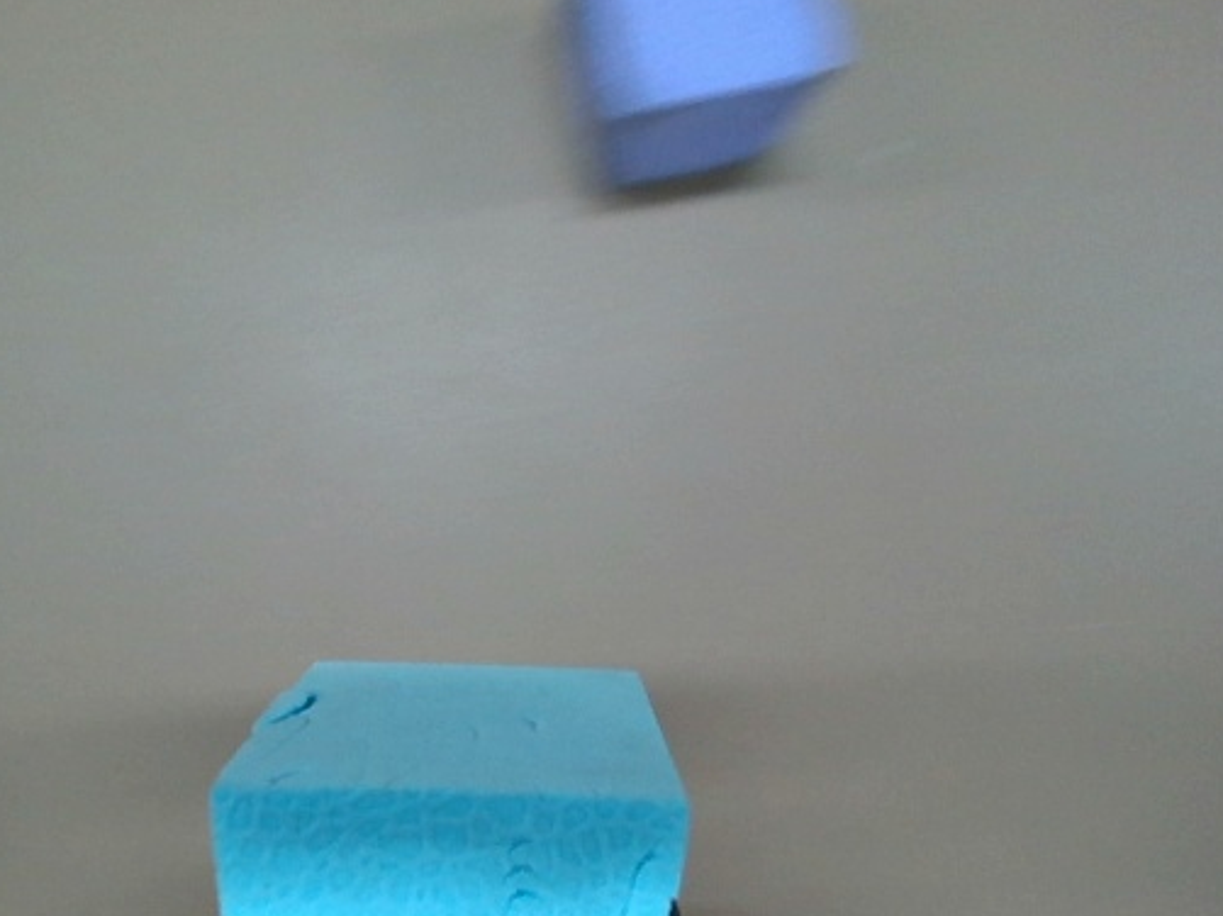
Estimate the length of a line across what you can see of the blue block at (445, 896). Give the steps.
True size ≈ 6.0 cm
Endpoints: (220, 896), (673, 896)
Apparent size = 673 - 220 = 453 px
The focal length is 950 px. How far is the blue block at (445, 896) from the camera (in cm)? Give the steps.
Depth = focal length · true size / apparent size = 950 · 6.0 / 453 = 12.6 cm
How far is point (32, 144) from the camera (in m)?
0.30
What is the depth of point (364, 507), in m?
0.31
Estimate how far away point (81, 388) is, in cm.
30.6
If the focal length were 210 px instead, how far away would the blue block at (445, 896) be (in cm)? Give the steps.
Depth = focal length · true size / apparent size = 210 · 6.0 / 453 = 2.8 cm
